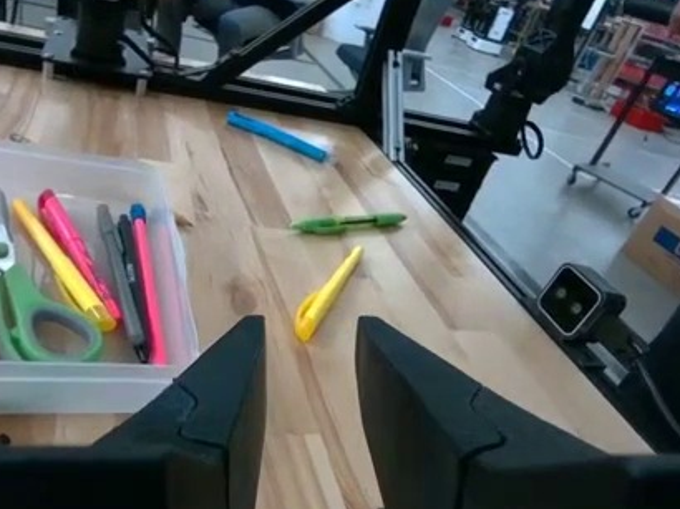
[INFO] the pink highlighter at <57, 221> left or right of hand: left
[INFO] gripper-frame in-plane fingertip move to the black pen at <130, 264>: 10.1 centimeters to the left, 7.1 centimeters down
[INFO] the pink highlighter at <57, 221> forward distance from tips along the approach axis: 24.2 centimeters
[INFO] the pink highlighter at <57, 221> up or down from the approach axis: down
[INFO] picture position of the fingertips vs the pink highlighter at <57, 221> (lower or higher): lower
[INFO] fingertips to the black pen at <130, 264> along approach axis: 22.7 centimeters
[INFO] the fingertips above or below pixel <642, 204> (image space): below
